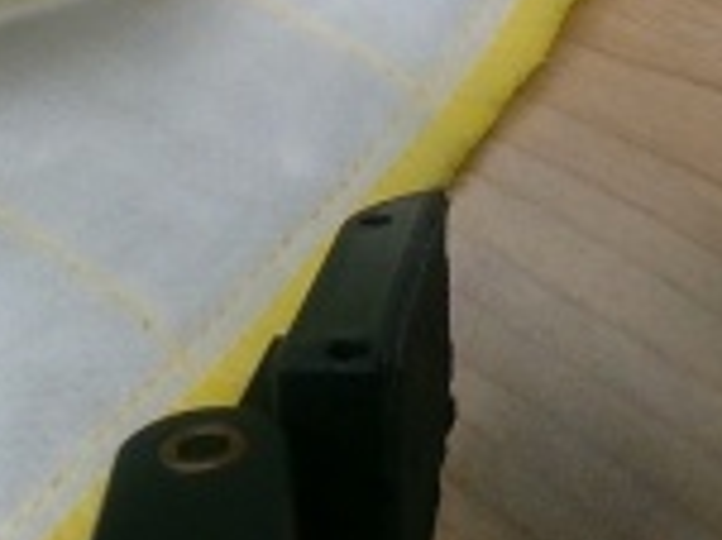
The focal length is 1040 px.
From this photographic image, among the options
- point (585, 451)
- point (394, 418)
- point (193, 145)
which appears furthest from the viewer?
point (193, 145)

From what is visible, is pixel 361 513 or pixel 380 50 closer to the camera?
pixel 361 513

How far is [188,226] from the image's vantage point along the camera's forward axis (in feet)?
0.444

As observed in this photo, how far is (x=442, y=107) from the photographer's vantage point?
0.138m

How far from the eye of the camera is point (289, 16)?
0.150m

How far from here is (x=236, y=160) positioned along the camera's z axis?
13.9 centimetres

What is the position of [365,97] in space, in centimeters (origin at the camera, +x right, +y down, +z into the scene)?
(0.1, -2.3, 14.1)

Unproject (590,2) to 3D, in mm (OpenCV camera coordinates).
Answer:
(33, -39, 146)

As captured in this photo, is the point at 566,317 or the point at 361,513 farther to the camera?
the point at 566,317

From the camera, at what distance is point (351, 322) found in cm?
7.8

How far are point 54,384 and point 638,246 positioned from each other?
71 millimetres

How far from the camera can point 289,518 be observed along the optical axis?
66 millimetres

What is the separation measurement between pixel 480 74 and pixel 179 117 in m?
0.041

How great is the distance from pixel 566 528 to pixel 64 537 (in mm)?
54

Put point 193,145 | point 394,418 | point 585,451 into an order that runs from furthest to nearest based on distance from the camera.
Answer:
point 193,145 > point 585,451 > point 394,418

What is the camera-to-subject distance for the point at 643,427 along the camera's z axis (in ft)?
0.378

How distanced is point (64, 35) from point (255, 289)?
0.052 meters

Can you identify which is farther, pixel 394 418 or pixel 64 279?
pixel 64 279

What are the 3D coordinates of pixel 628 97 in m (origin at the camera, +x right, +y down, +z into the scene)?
(0.036, -0.023, 0.137)

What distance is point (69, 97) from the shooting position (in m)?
0.149

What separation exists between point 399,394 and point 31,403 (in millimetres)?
66

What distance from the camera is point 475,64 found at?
0.140 metres
